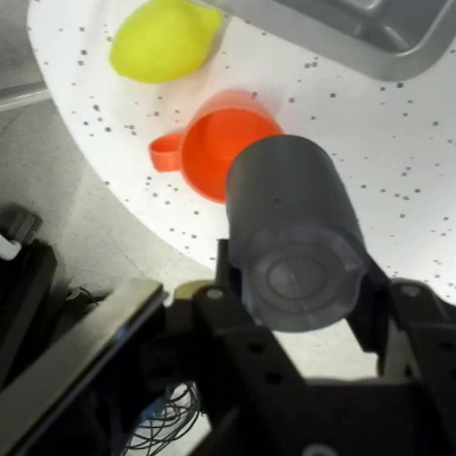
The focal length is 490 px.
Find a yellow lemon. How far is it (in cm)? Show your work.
Pixel: (164, 39)
Edge pixels: (122, 22), (206, 59)
Size in pixels = √((206 - 122)² + (59 - 22)²) = 92 px
Physical size ≈ 4.4 cm
Depth = focal length × physical size / size in pixels = 490 × 4.4 / 92 = 23.4 cm
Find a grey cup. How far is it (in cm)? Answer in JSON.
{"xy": [293, 188], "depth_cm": 15.6}
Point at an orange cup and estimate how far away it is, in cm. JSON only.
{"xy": [217, 141], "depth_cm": 29.0}
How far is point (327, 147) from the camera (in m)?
0.291
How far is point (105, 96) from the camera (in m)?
0.281
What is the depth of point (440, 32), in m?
0.253
